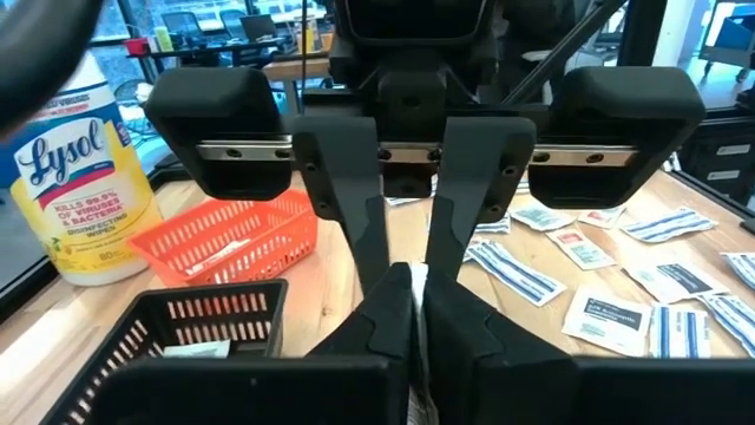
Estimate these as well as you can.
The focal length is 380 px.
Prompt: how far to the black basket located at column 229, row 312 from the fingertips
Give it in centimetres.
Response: 22.3cm.

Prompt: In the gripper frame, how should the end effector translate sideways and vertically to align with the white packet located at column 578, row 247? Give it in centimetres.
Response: Right by 18.4cm, down by 10.1cm.

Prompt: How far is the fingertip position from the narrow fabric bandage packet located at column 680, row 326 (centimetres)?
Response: 27.5cm.

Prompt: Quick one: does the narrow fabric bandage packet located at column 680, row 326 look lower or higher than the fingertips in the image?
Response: Lower.

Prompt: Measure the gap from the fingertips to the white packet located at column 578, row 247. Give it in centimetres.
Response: 32.2cm.

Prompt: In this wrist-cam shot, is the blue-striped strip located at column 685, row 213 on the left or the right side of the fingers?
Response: Right.

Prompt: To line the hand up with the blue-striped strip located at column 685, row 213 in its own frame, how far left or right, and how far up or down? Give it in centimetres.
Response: Right by 31.5cm, down by 7.9cm.

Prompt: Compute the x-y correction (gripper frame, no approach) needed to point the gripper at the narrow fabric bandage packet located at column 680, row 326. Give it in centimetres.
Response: Right by 20.9cm, down by 11.5cm.

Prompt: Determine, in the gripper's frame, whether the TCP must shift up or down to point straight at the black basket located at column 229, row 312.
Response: Down.

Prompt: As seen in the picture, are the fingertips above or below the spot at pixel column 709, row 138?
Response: Below.

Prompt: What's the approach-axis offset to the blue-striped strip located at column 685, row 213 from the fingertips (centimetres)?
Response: 28.5cm.

